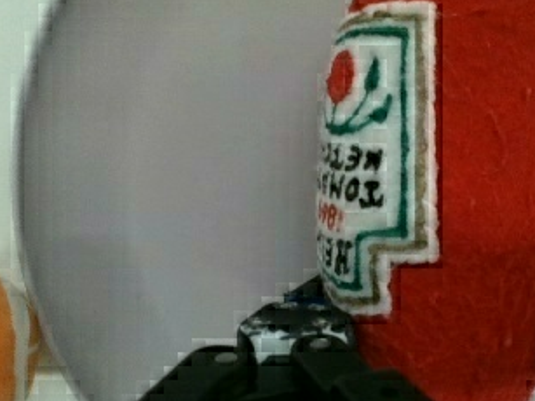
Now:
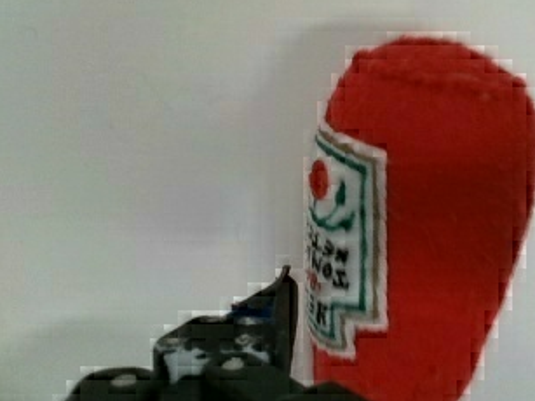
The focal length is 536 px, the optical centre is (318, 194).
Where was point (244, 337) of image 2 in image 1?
on the gripper
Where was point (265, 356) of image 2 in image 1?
on the gripper
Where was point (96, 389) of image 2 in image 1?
on the gripper
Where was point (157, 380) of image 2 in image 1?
on the gripper
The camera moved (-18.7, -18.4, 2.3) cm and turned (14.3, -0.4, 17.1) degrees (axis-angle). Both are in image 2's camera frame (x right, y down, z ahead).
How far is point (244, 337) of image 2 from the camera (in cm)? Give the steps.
In image 1: it moves with the camera, so can't triangulate
Depth by eye ≈ 11.3 cm
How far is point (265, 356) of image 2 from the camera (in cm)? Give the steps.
In image 1: it moves with the camera, so can't triangulate
Depth by eye ≈ 10.8 cm
